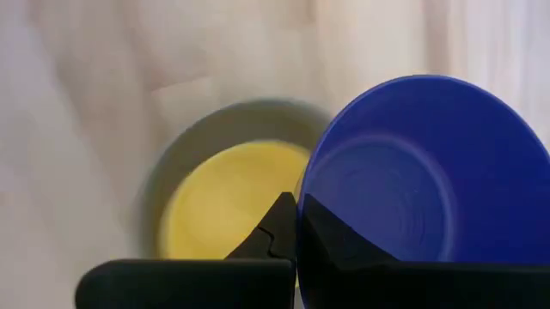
Of pixel (458, 112) and pixel (137, 251), the one nearer the lens is pixel (458, 112).
The depth at pixel (268, 243) is 6.6 cm.
Between pixel (117, 249) and pixel (190, 264), the more distant from the lens is pixel (117, 249).
The distance from the camera to pixel (359, 86) is 24.7 cm.
Pixel (131, 45) appears at a camera distance of 18.1 cm.
From pixel (458, 112) to pixel (190, 264) it is 13.2 cm.
Measured point to point, pixel (131, 45) and pixel (359, 86) are 18.2 cm apart.
